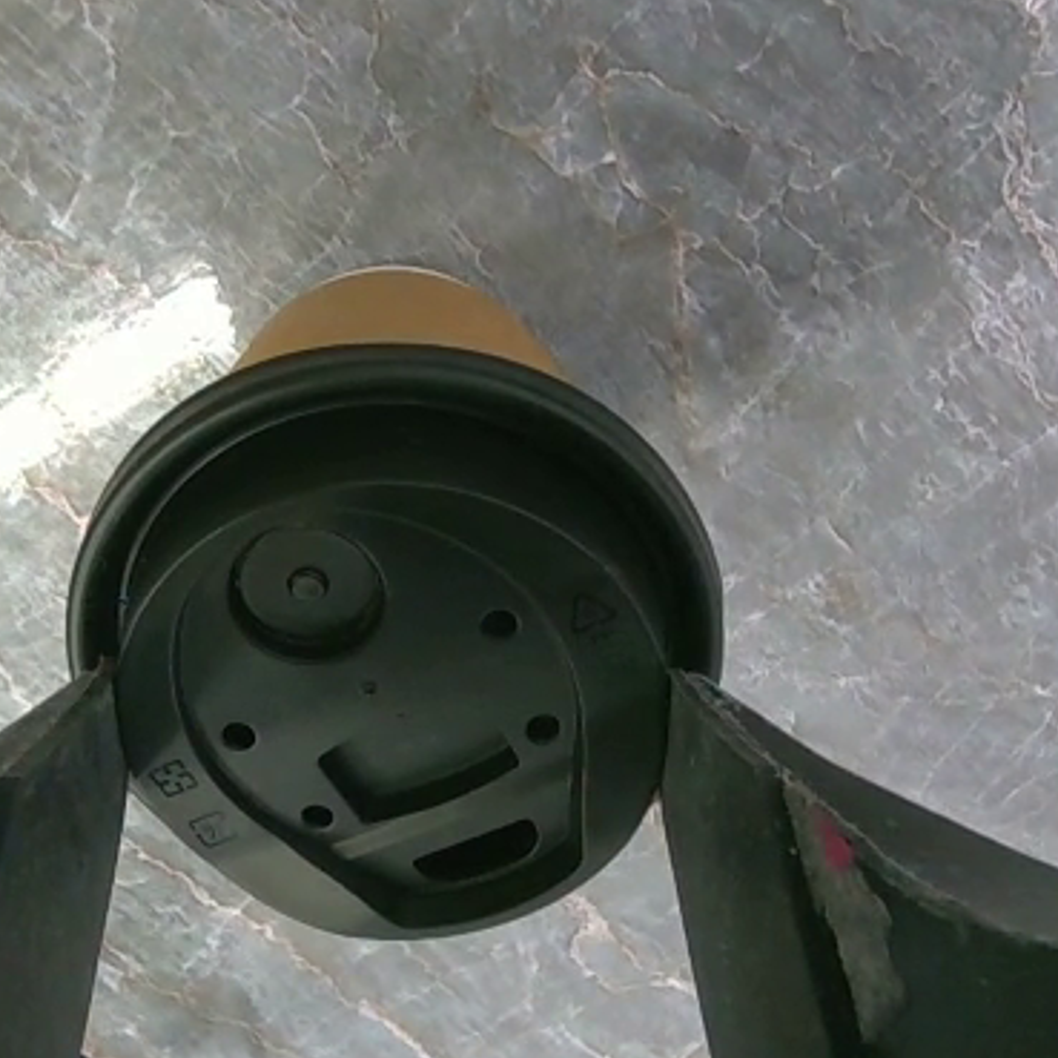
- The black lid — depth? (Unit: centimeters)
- 13.3 centimeters
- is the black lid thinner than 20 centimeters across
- Yes
